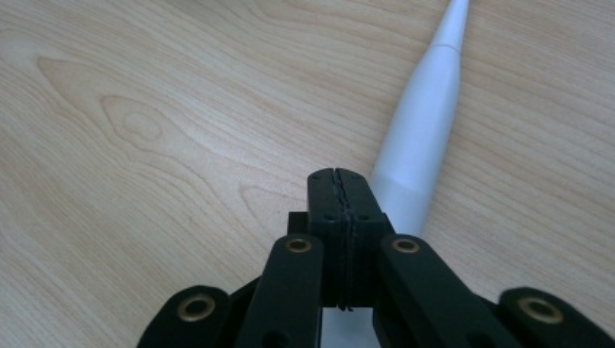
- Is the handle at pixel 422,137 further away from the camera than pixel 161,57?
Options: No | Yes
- No
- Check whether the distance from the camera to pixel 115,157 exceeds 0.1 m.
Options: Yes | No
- Yes
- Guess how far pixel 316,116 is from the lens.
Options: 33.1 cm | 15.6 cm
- 15.6 cm
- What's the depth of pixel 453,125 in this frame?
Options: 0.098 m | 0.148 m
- 0.148 m
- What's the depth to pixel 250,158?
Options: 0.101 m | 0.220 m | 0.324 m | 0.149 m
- 0.149 m
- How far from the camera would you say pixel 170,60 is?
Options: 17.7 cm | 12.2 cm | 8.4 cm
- 17.7 cm
